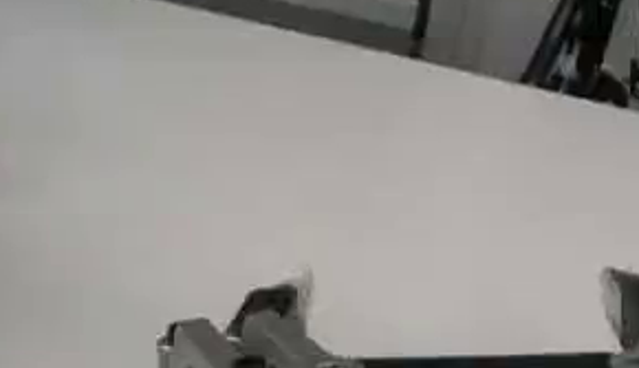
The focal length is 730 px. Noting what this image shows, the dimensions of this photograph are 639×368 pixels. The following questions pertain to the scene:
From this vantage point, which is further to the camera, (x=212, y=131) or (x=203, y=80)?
(x=203, y=80)

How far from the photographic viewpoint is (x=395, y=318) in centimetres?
32.5

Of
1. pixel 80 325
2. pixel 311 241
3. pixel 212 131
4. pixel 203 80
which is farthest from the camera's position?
pixel 203 80

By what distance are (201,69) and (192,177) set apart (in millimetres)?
168

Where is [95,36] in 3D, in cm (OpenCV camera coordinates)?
(-17.1, -11.6, 59.9)

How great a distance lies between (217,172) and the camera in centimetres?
42.7

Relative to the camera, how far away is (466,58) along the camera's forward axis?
1.552 m

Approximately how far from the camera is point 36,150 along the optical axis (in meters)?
0.427

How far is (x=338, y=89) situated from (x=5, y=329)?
0.317 m

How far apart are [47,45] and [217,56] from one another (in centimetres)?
11.9

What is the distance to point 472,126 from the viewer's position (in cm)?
52.9

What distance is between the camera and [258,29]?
2.160ft

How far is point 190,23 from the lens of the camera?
0.654 metres

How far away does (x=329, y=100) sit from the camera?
541 mm

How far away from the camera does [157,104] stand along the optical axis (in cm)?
49.9

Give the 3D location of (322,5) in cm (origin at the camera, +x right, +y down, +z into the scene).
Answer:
(0.7, -26.6, 109.2)

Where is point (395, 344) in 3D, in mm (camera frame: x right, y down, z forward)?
(33, 67, 309)

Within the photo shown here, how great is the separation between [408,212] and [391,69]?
0.777ft

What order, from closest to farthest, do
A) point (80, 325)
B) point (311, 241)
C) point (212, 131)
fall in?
point (80, 325), point (311, 241), point (212, 131)

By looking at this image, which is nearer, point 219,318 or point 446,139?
point 219,318

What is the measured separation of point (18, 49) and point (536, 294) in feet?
1.335

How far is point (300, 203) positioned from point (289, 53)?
0.243m

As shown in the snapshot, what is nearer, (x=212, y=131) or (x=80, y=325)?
(x=80, y=325)
